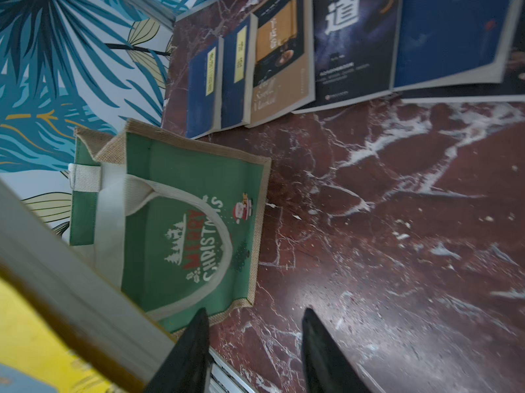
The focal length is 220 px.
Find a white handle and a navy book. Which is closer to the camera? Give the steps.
White handle: at (143, 190), depth ≈ 23.3 cm
Navy book: at (204, 64), depth ≈ 49.8 cm
Compare the depths: 23.3 < 49.8
Closer to the camera: white handle
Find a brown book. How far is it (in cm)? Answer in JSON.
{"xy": [283, 85], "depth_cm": 35.7}
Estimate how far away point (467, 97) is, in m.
0.23
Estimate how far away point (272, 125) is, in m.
0.40
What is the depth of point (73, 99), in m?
0.53
